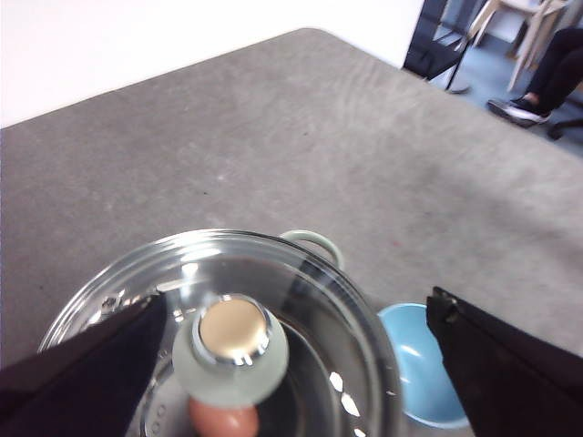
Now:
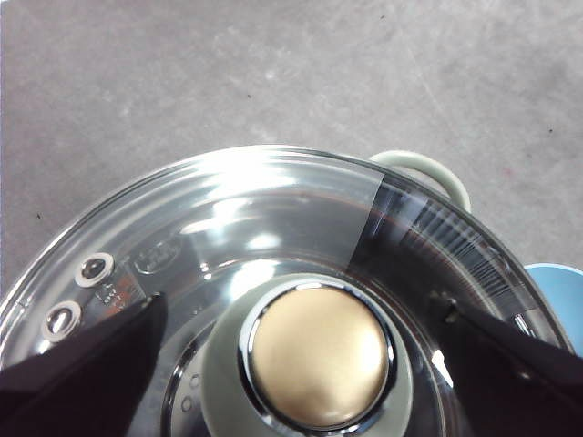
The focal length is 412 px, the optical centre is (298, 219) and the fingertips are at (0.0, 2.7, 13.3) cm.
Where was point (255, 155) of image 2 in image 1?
[206, 235]
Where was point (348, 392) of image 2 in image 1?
[245, 342]
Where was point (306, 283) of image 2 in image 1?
[229, 298]
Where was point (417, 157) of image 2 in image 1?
[310, 234]
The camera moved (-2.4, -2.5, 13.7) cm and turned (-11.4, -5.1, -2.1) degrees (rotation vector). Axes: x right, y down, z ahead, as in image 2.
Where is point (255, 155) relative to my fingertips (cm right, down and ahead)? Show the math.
Same point in image 1: (206, 235)
Lens distortion: small
Without the rotation = (206, 235) rotated by (11.4, 5.1, 2.1) degrees = (244, 150)
Parallax in x = 244 − 255 = -11 px
Pixels from centre = 244 − 298 = -54 px
Depth = (focal length × move right − pixels from centre × move ahead) / parallax = (412 × (-2.4) − (-54) × 13.7) / (-11) = (-988.8 − (-739.8)) / (-11) = -249 / (-11) = 22.6 cm
Right of the camera = (x − centre x) × depth / focal length = (255 − 298) × 22.6 / 412 = -2.4 cm
Down from the camera = (y − centre y) × depth / focal length = (155 − 219) × 22.6 / 412 = -3.5 cm
Offset = (right, down, depth) − fingertips = (-2.4, -3.5, 22.6) − (0.0, 2.7, 13.3) = (-2.4, -6.2, 9.3) cm
Between the fingers? no
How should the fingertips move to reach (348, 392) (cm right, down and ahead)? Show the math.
Same point in image 1: (245, 342)
Lens distortion: small
Without the rotation = (245, 342) rotated by (11.4, 5.1, 2.1) degrees = (281, 255)
Parallax in y = 255 − 392 = -137 px
Pixels from centre = 255 − 219 = 36 px
Depth = (focal length × move down − pixels from centre × move ahead) / parallax = (412 × (-2.5) − 36 × 13.7) / (-137) = (-1030 − 493.2) / (-137) = -1523.2 / (-137) = 11.1 cm
Right of the camera = (x − centre x) × depth / focal length = (348 − 298) × 11.1 / 412 = 1.3 cm
Down from the camera = (y − centre y) × depth / focal length = (392 − 219) × 11.1 / 412 = 4.7 cm
Offset = (right, down, depth) − fingertips = (1.3, 4.7, 11.1) − (0.0, 2.7, 13.3) = (1.3, 2.0, -2.2) cm
Between the fingers? maybe
